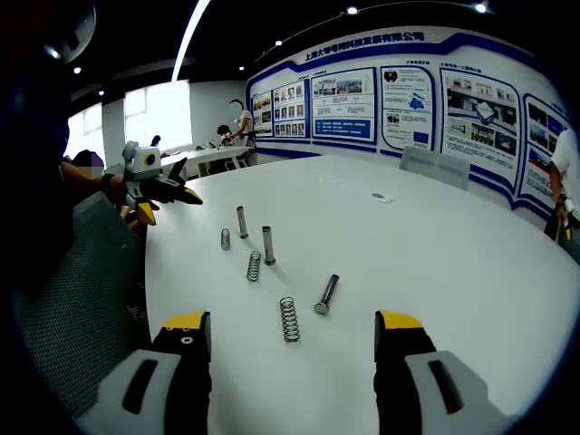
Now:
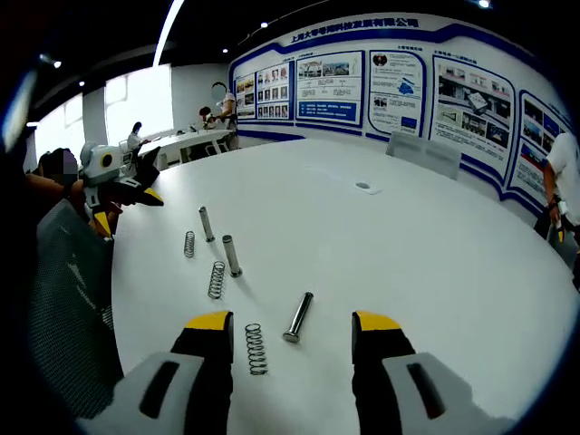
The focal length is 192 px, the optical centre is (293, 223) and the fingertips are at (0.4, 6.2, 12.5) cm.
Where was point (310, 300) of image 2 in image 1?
[336, 280]
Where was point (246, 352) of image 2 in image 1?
[281, 322]
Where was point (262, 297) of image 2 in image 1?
[294, 279]
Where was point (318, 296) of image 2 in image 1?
[342, 279]
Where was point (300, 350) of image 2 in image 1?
[329, 320]
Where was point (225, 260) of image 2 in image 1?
[261, 250]
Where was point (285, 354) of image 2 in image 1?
[316, 324]
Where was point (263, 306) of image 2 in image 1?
[294, 287]
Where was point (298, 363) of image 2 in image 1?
[327, 331]
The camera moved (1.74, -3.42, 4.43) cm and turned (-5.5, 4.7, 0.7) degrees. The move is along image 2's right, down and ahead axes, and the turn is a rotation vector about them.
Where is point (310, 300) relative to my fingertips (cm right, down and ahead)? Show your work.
Match in image 1: (336, 280)
Lens distortion: small
Corrected for the turn = (336, 280) rotated by (5.5, -4.7, -0.7) degrees = (319, 259)
Parallax in y = 259 − 300 = -41 px
Pixels from centre = 259 − 223 = 36 px
Depth = (focal length × move down − pixels from centre × move ahead) ÷ parallax = (192 × (-3.42) − 36 × 4.43) ÷ (-41) = (-656.64 − 159.48) ÷ (-41) = -816.12 ÷ (-41) = 19.9 cm
Right of the camera ≈ 1.9 cm
Down from the camera ≈ 8.5 cm
From the fingertips = (right, down, depth) − fingertips = (1.9, 8.5, 19.9) − (0.4, 6.2, 12.5) = (1.5, 2.3, 7.4) cm
Between the fingers? no
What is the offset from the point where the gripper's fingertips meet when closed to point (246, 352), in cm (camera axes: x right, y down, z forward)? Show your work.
Match in image 1: (281, 322)
Lens distortion: too large to triangulate
Estimated depth ≈ 14.9 cm
Right of the camera ≈ -4.4 cm
Down from the camera ≈ 12.3 cm
From the fingertips = (right, down, depth) − fingertips = (-4.4, 12.3, 14.9) − (0.4, 6.2, 12.5) = (-4.8, 6.1, 2.4) cm
Between the fingers? no
